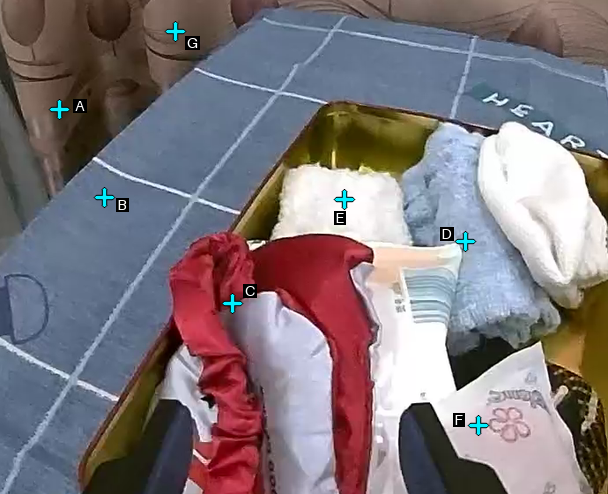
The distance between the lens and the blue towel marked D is 215 mm.
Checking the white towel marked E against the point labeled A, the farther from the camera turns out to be the point labeled A.
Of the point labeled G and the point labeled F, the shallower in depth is the point labeled F.
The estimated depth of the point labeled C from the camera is 175 mm.
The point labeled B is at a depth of 298 mm.
